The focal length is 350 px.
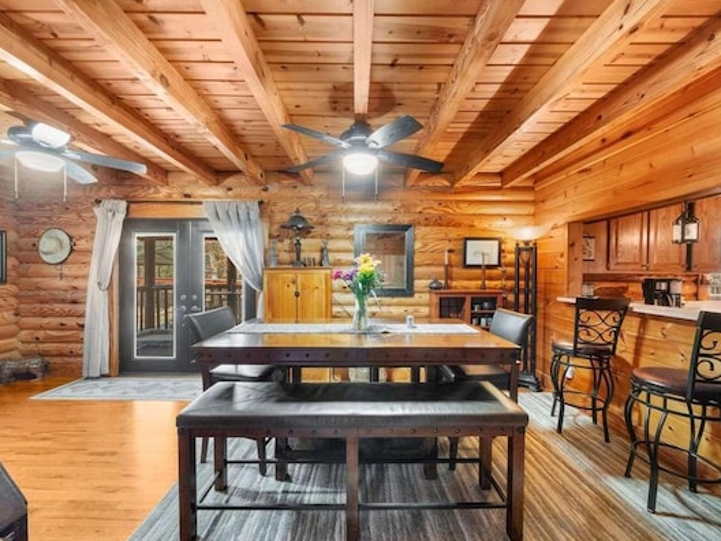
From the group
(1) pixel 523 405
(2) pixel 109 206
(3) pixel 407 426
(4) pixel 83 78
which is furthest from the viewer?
(2) pixel 109 206

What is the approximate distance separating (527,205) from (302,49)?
12.2 ft

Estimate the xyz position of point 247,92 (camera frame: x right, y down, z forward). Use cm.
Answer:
(-83, -131, 261)

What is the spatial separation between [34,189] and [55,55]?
3420 mm

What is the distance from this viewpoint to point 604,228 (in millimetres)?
5036

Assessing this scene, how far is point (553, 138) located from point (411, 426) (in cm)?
305

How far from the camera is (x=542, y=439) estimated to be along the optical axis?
2874 millimetres

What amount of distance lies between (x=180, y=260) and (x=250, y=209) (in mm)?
1177

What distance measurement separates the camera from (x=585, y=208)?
3.67m

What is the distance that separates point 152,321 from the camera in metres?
4.82

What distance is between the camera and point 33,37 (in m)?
1.97

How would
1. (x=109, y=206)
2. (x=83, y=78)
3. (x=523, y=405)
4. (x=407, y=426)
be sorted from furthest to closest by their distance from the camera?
1. (x=109, y=206)
2. (x=523, y=405)
3. (x=83, y=78)
4. (x=407, y=426)

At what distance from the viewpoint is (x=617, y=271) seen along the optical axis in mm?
4886

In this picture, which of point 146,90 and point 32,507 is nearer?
point 32,507

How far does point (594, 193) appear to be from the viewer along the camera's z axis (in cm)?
353

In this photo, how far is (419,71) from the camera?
2290 mm

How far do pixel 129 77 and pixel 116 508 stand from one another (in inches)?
107

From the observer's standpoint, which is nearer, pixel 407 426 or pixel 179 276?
pixel 407 426

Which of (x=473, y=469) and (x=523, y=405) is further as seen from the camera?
(x=523, y=405)

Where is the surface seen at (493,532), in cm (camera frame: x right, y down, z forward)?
(71, 140, 186)

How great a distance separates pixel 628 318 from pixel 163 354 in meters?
5.30

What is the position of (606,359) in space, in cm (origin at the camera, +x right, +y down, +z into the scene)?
(206, 75, 292)

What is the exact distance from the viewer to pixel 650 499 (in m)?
2.00
